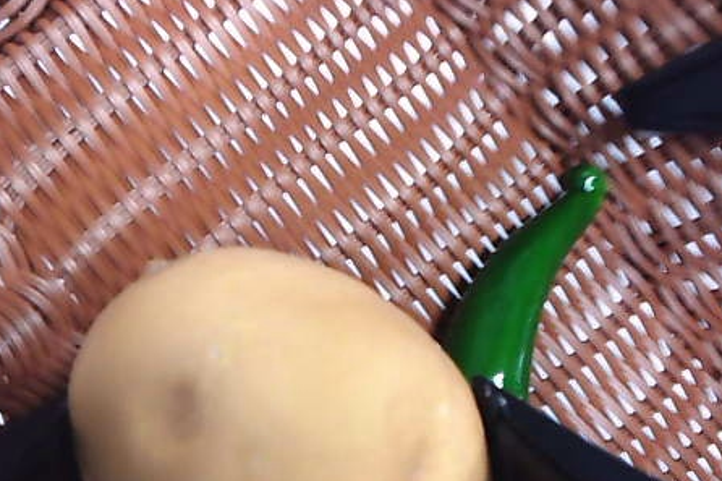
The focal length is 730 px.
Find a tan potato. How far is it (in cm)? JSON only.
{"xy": [282, 452], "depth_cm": 9.5}
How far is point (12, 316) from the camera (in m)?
0.183
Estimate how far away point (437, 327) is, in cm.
21.2
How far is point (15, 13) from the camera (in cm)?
19.9
